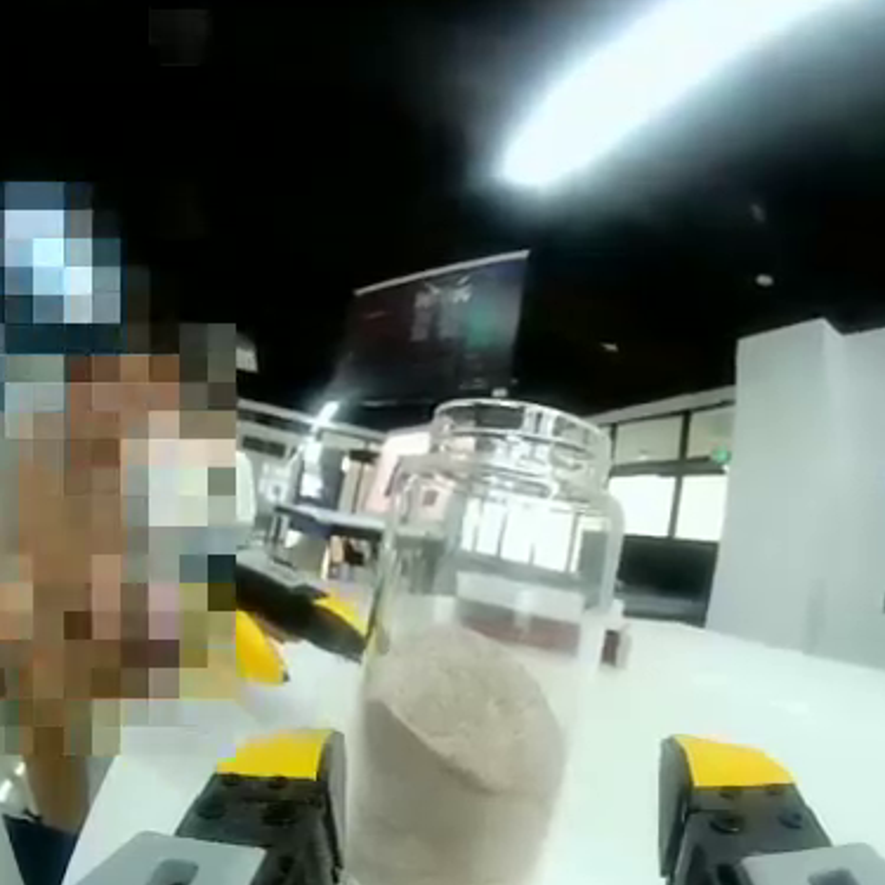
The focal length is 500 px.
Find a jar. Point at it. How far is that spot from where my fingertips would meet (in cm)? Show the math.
Where the fingertips would meet: pixel (542, 708), depth ≈ 12.8 cm
Jar: pixel (503, 525), depth ≈ 12.2 cm
Forward = object depth - fingertip depth = 12.2 - 12.8 = -0.6 cm
Right of the fingertips ≈ -1.1 cm
Down from the fingertips ≈ -5.0 cm
Total distance = sqrt(forward^2 + right^2 + down^2) = sqrt((-0.6)^2 + (-1.1)^2 + (-5.0)^2) = 5.2 cm
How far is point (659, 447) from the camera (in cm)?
445.2
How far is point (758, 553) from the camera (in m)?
2.645
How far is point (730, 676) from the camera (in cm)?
65.0
